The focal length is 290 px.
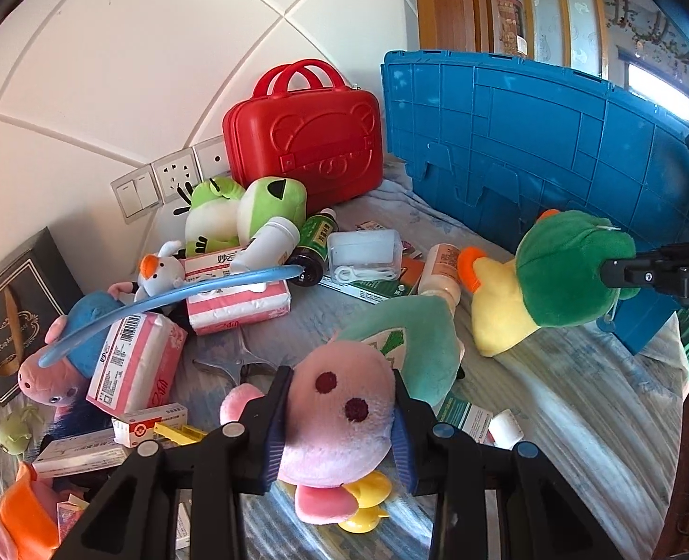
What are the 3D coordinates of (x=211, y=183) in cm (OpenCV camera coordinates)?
(-19.4, -14.5, 37.9)

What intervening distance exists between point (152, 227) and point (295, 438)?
524 millimetres

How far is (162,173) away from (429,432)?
1.791 feet

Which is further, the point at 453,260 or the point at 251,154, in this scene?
the point at 251,154

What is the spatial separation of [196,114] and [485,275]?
531mm

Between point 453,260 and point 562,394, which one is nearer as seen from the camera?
point 562,394

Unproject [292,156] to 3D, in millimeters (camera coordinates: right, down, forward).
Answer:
(-82, -200, 431)

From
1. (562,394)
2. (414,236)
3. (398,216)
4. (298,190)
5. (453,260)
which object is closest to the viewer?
(562,394)

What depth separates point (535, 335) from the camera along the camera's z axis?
11.59 inches

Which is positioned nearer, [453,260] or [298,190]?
[453,260]

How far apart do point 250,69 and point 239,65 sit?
2.6cm

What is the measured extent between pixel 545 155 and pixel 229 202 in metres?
0.429

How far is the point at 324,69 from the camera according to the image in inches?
16.63

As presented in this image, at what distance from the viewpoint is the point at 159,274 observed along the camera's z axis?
257mm

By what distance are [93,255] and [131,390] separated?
34.5 cm

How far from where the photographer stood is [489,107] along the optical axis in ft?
0.930

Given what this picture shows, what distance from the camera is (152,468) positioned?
0.050m

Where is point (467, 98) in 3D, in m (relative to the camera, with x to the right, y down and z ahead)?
(0.164, -0.243, 0.305)

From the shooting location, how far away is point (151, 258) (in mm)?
252

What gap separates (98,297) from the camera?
9.96 inches

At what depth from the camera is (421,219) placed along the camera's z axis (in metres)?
0.506

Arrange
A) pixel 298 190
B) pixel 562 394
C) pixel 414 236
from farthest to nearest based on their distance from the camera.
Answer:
pixel 414 236 → pixel 298 190 → pixel 562 394

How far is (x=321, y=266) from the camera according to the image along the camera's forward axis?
33.4 cm
